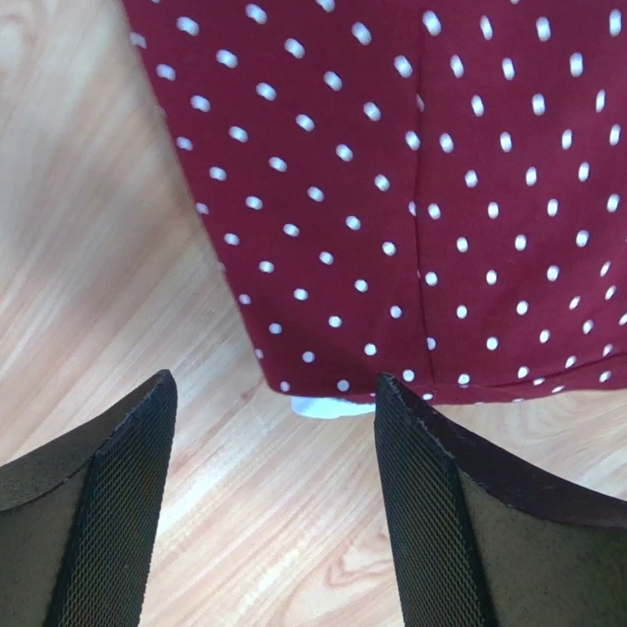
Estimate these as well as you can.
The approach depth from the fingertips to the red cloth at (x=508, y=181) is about 6 centimeters.
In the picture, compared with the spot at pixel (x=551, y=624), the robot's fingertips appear higher.
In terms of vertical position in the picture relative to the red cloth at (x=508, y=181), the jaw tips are further down.
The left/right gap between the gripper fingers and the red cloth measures 7 centimeters right.
